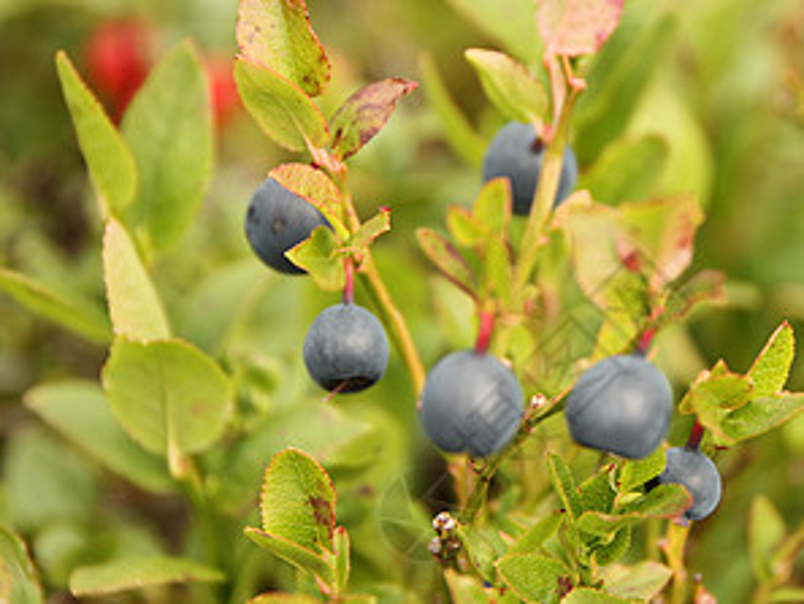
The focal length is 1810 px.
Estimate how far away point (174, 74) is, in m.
0.18
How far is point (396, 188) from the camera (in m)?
0.23
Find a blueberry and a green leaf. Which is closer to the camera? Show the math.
Blueberry: at (472, 404), depth ≈ 13.0 cm
Green leaf: at (169, 147), depth ≈ 17.5 cm
Compare the depths: 13.0 < 17.5
Closer: blueberry
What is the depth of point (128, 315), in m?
0.16
